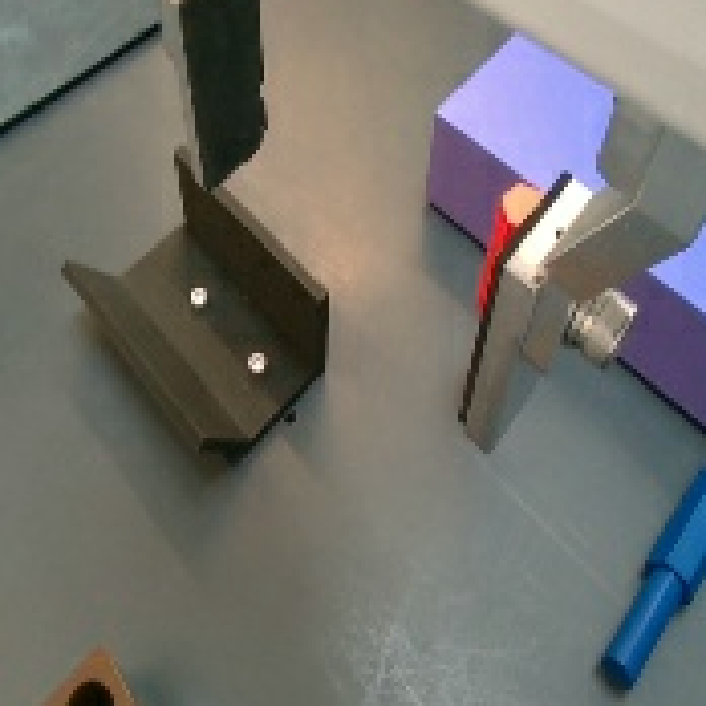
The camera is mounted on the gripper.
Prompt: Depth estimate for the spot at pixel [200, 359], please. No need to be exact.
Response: ~35 cm

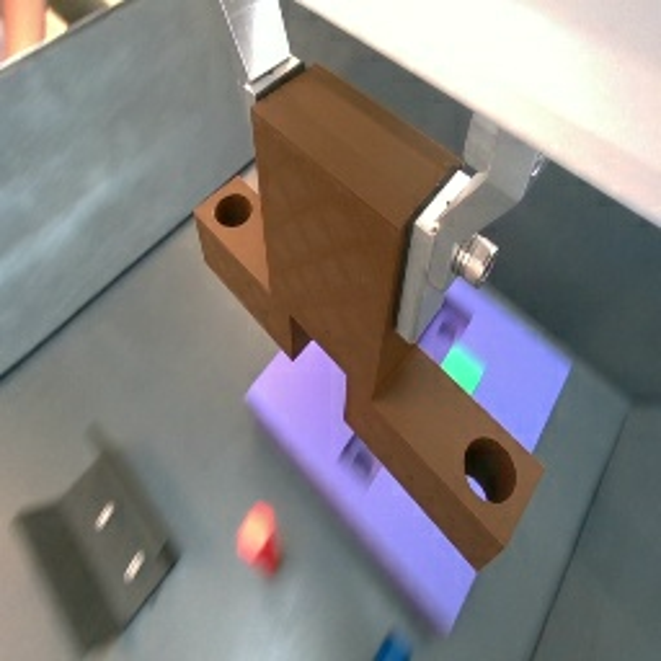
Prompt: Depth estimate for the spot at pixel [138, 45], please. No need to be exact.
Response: ~49 cm

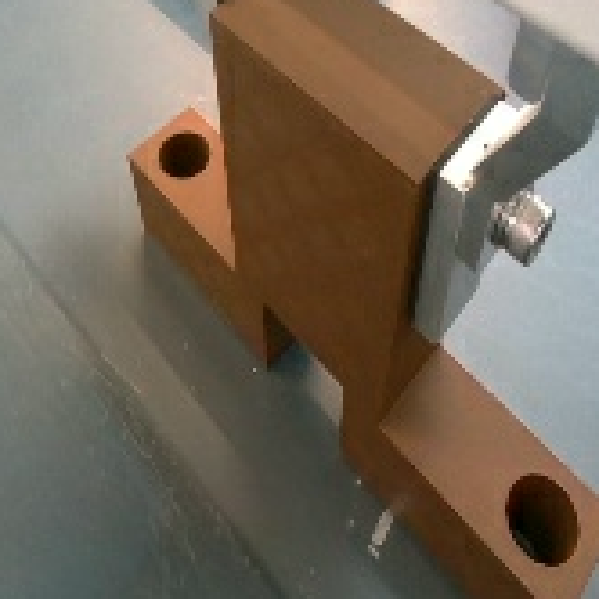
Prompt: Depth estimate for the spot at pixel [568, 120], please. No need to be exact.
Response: ~9 cm

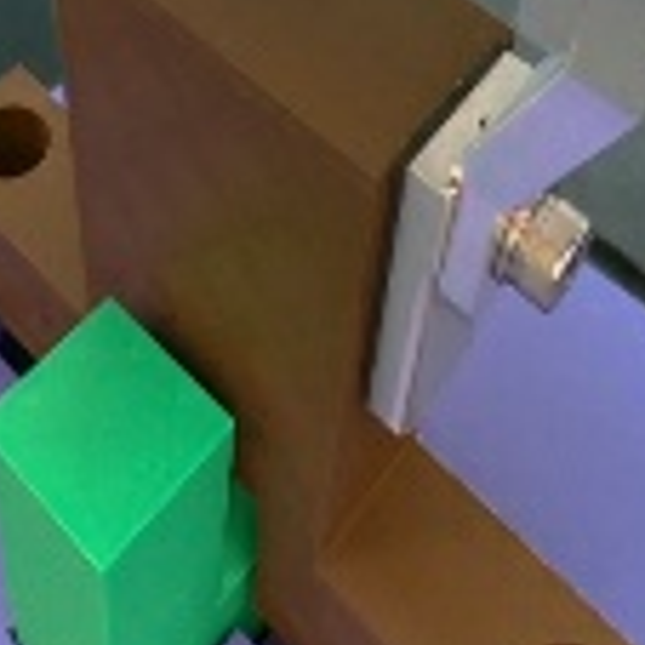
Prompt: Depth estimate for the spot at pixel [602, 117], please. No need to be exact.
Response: ~10 cm

